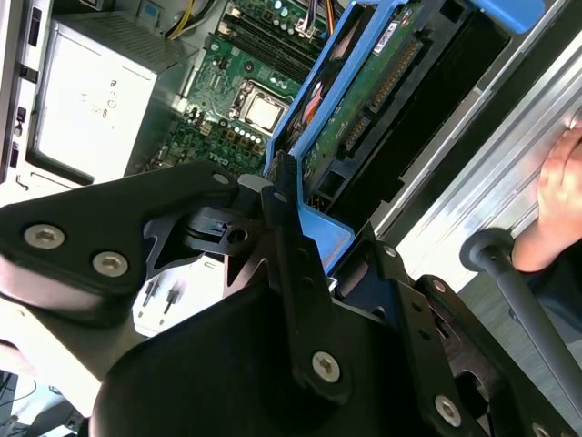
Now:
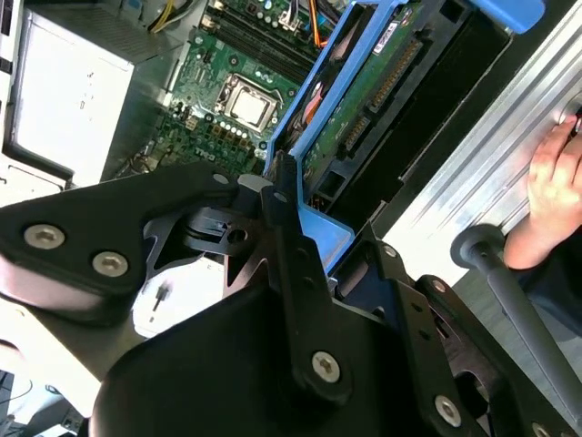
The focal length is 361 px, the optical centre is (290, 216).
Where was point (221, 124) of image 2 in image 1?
[235, 129]
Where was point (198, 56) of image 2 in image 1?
[214, 63]
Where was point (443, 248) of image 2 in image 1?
[452, 253]
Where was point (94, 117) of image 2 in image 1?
[115, 125]
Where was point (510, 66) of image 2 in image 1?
[529, 76]
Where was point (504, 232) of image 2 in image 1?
[513, 236]
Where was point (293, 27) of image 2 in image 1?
[309, 35]
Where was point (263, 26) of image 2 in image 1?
[279, 34]
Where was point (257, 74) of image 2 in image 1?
[272, 80]
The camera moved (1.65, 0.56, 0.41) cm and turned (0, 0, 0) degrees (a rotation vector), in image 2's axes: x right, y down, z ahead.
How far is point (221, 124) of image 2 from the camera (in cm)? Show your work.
Match in image 1: (235, 129)
Lens distortion: small
Without the rotation = (235, 129) rotated by (0, 0, 0) degrees = (235, 129)
Shift in x = 235 − 221 = 14 px
Pixels from centre = 235 − 290 = -55 px
Depth = (focal length × move right − pixels from centre × move ahead) / shift = (361 × 1.65 − (-55) × 0.41) / 14 = (595.65 − (-22.55)) / 14 = 618.2 / 14 = 44.2 cm
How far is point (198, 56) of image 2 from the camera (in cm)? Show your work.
Match in image 1: (214, 63)
Lens distortion: small
Without the rotation = (214, 63) rotated by (0, 0, 0) degrees = (214, 63)
Shift in x = 214 − 198 = 16 px
Pixels from centre = 214 − 290 = -76 px
Depth = (focal length × move right − pixels from centre × move ahead) / shift = (361 × 1.65 − (-76) × 0.41) / 16 = (595.65 − (-31.16)) / 16 = 626.81 / 16 = 39.2 cm
